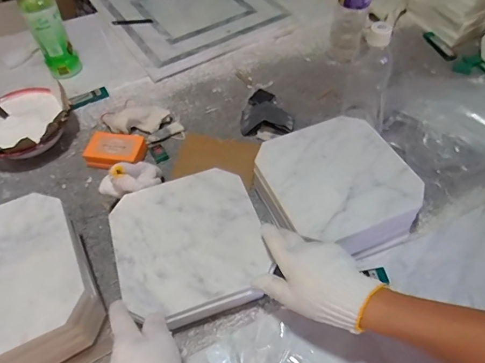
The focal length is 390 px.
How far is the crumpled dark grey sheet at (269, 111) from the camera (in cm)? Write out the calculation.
Edges: (240, 121), (293, 121)
Physical size ≈ 10.1 cm
Size in the image = 293 − 240 = 53 px
Depth = focal length × physical size ÷ size in the image = 390 × 10.1 ÷ 53 = 74.3 cm
